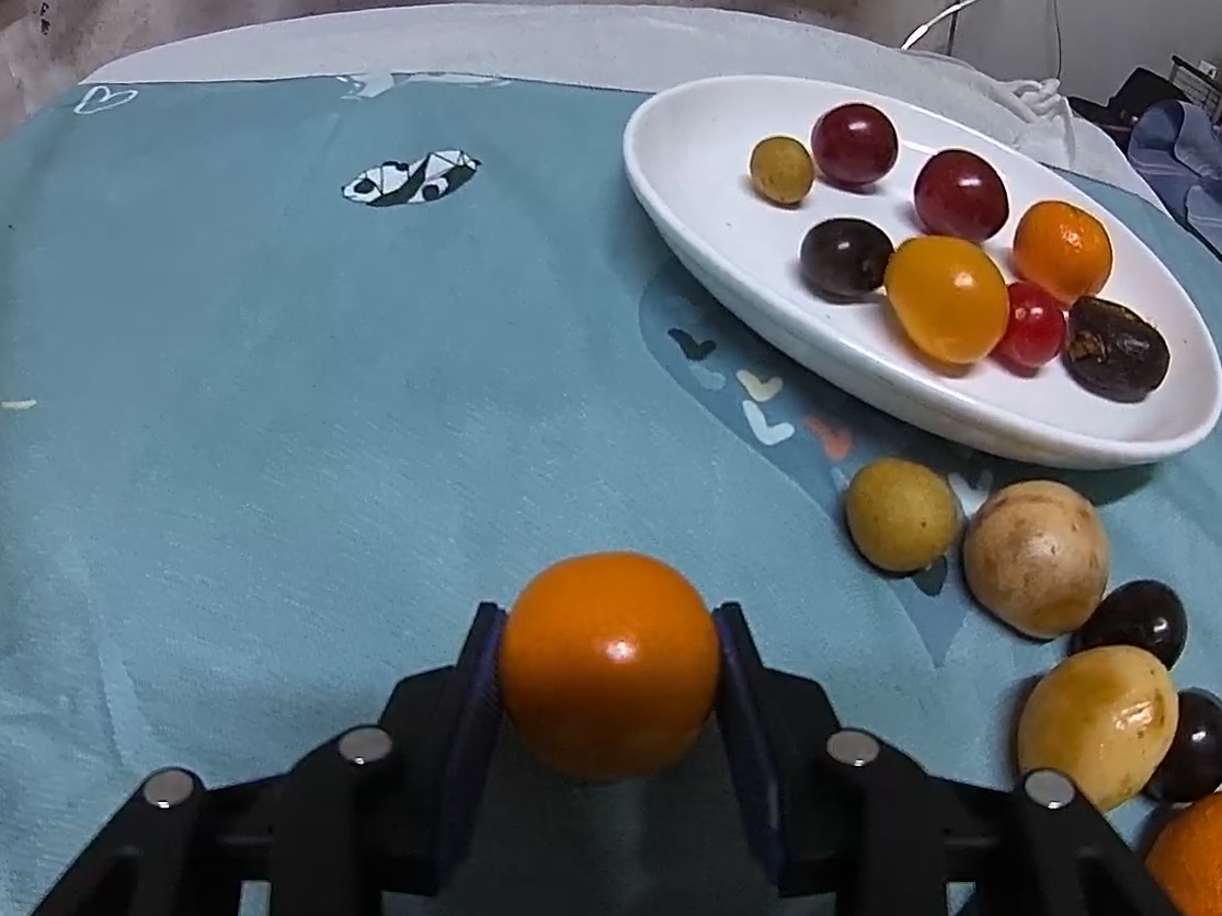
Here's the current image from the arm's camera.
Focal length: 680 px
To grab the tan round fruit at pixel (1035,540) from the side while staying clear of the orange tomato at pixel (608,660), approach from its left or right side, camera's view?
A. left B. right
B
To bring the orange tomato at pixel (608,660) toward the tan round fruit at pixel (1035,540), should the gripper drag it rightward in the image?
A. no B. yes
B
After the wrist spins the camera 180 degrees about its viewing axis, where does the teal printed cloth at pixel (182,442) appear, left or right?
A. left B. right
B
